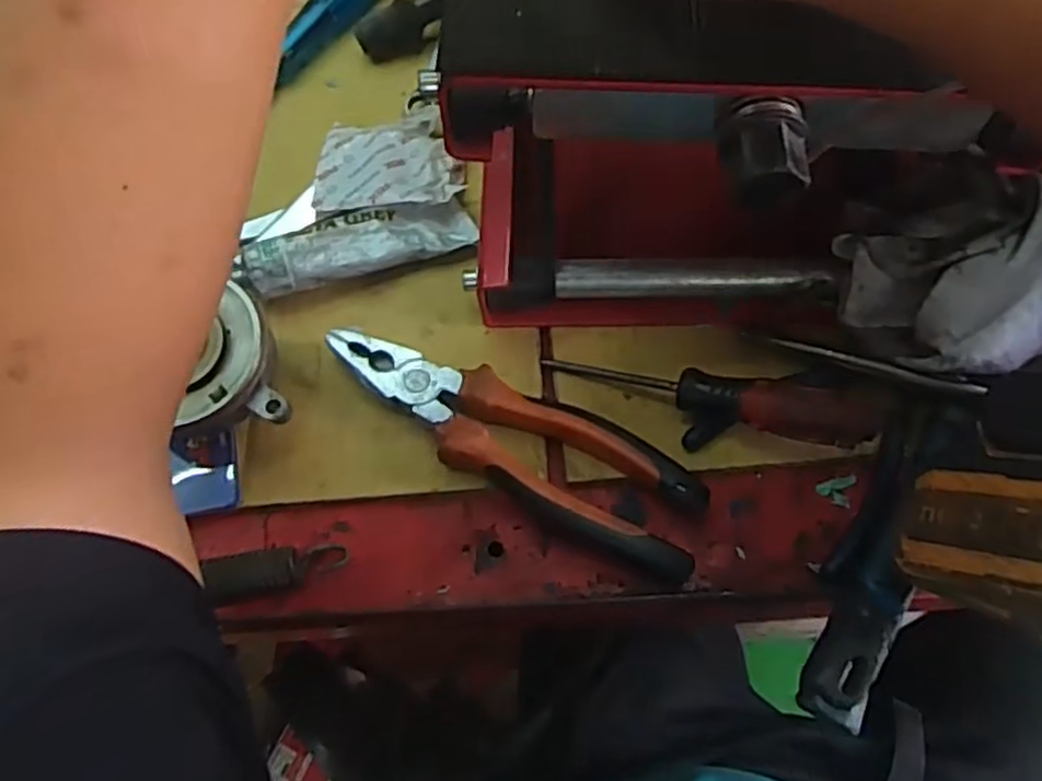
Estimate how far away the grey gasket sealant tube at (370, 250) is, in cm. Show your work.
Edge pixels: (232, 276), (470, 217)
True span: about 12.9 cm
Apparent span = sqrt((470 - 232)^2 + (276 - 217)^2) = 245 px
Focal length: about 760 px
Depth = focal length * true span / apparent span = 760 * 12.9 / 245 = 40.0 cm
